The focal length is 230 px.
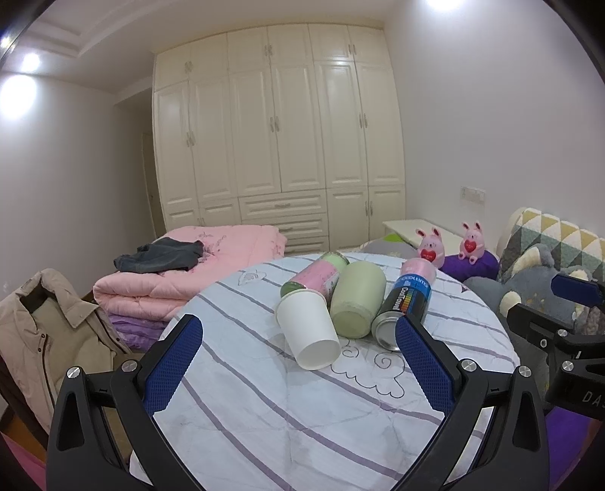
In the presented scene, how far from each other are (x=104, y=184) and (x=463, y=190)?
357.1 centimetres

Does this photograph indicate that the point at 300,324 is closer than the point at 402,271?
Yes

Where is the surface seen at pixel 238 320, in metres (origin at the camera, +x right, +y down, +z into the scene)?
(-0.094, 0.115, 0.354)

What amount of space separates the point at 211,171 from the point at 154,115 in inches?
35.70

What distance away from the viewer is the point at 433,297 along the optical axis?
347 millimetres

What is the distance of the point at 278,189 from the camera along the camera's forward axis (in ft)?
6.549

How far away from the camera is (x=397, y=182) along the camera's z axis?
6.550 ft

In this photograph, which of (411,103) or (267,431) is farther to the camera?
(411,103)

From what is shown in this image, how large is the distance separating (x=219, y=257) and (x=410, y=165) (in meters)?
1.763

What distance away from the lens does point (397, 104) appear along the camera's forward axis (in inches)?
68.73

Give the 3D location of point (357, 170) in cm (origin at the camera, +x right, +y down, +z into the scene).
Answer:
(53.5, -69.8, 195.8)

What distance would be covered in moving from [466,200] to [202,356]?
1565 millimetres

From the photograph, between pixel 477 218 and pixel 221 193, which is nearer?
pixel 477 218

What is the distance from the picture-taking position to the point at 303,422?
17.7 centimetres

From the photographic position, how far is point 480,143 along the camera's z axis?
912 millimetres

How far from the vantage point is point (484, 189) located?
38.43 inches

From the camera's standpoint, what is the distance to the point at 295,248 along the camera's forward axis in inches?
85.48

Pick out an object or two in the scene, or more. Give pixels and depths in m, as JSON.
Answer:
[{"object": "pink bottle", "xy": [316, 278], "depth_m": 0.350}, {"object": "green cup", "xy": [357, 302], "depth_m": 0.280}]
